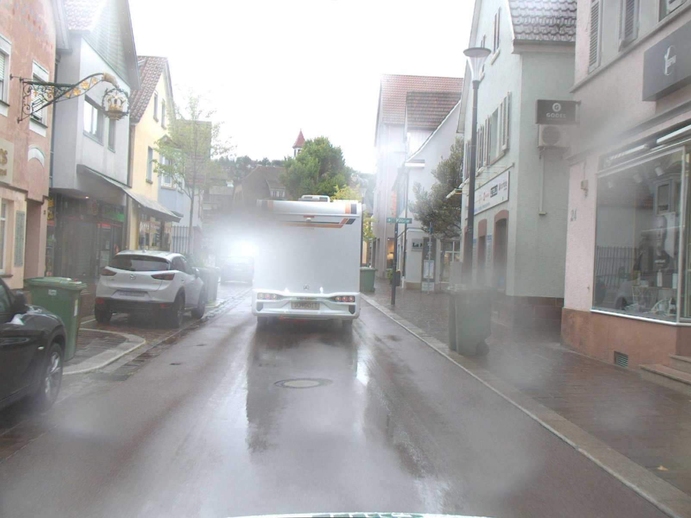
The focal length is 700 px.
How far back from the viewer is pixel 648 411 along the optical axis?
6.99 metres

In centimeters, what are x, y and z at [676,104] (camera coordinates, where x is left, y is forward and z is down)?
(-433, 919, -192)

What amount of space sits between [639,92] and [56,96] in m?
17.2

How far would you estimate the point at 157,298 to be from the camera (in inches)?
555

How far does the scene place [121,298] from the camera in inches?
554

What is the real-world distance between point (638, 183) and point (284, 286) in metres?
6.83

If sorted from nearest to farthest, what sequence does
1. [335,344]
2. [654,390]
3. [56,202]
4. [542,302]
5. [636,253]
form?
[654,390]
[636,253]
[335,344]
[542,302]
[56,202]

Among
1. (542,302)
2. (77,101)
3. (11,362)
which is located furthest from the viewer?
(77,101)

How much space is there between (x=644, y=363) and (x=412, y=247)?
2723cm

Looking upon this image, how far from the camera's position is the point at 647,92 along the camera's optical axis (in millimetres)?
9898

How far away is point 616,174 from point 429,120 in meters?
30.5

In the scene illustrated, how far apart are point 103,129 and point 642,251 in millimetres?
18579

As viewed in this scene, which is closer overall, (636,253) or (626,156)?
(626,156)

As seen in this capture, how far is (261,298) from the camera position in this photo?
13.9 metres

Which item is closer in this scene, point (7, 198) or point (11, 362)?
point (11, 362)

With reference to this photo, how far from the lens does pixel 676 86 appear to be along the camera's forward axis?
366 inches

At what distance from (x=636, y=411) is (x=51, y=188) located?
1884 cm

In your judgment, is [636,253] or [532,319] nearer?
[636,253]

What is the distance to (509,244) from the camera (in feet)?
57.0

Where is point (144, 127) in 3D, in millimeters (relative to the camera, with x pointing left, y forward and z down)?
(8744, 30178, -5456)

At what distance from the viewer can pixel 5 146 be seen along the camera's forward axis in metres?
17.1

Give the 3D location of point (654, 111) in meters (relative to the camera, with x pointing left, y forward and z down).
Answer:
(-4.35, 9.92, -1.99)

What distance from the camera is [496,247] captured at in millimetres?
19011
